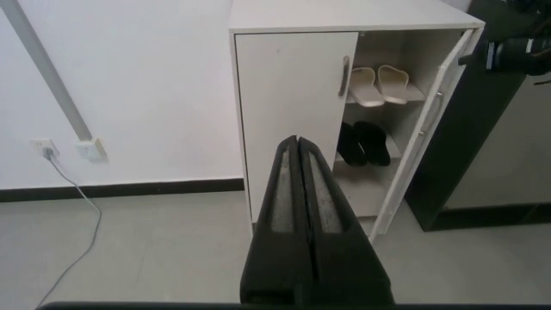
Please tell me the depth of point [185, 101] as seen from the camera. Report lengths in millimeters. ~819mm
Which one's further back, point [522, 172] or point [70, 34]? Point [522, 172]
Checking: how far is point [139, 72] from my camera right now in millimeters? ~755mm
